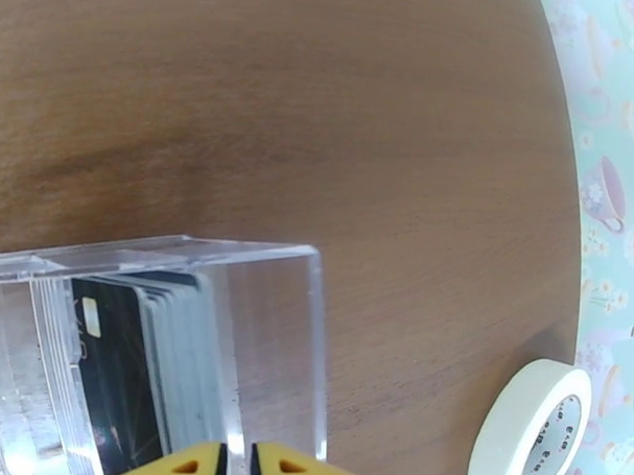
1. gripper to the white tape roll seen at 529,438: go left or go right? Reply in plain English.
Easy: right.
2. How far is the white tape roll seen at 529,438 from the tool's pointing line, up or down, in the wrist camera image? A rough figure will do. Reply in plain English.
0.12 meters down.
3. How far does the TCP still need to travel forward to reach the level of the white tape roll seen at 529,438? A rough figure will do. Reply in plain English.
0.06 meters along the approach axis.
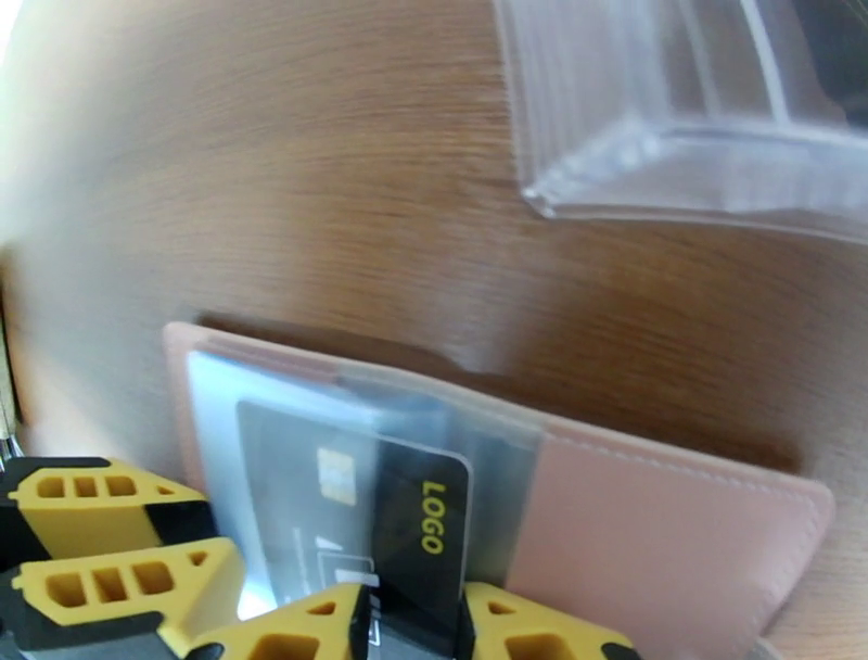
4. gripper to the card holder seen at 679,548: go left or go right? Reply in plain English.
Easy: right.
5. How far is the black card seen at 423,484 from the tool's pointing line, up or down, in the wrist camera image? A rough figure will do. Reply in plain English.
0.03 meters up.
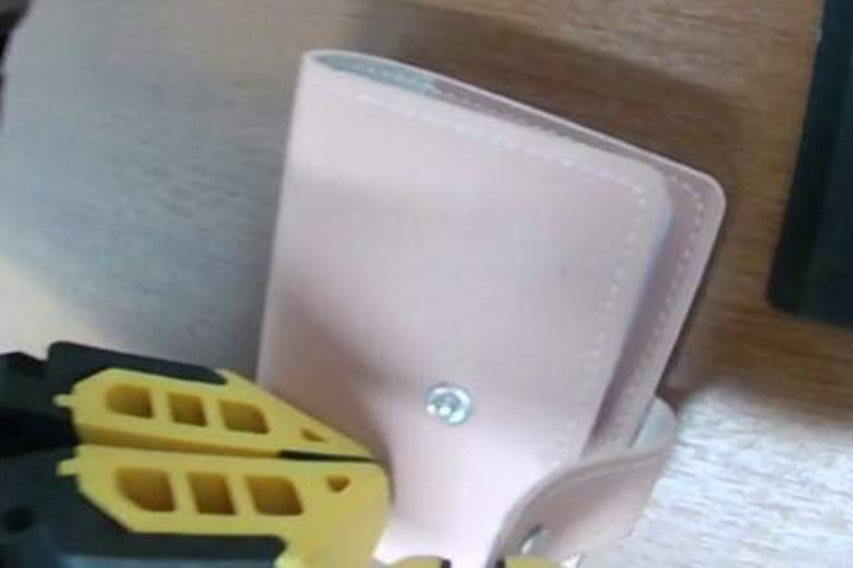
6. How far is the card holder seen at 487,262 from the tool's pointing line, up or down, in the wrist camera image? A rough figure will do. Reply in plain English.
0.02 meters up.
